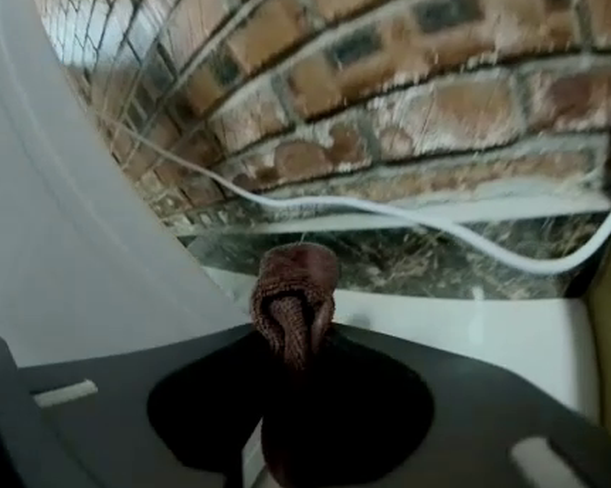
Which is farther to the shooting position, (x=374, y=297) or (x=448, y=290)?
(x=374, y=297)

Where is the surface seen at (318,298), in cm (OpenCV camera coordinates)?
(0.6, 2.3, 9.2)

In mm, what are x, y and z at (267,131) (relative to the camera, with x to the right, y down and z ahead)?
(-40, -118, 204)

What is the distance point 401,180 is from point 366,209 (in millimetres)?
48

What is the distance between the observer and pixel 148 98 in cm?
23.3

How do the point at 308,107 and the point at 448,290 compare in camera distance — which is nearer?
the point at 308,107

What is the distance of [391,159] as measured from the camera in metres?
0.172

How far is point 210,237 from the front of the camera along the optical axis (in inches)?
17.91

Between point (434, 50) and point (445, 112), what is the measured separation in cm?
4.5

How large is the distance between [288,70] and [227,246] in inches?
14.37

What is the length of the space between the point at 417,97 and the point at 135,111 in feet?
1.379

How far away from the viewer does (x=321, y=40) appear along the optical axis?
0.121 metres

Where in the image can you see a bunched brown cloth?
(295, 294)

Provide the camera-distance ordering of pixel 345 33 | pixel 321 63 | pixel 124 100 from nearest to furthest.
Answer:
1. pixel 345 33
2. pixel 321 63
3. pixel 124 100

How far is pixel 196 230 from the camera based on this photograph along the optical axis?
1.526ft

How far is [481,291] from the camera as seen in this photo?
0.662 feet

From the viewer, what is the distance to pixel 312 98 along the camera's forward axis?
160 mm

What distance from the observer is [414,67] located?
11.2 centimetres
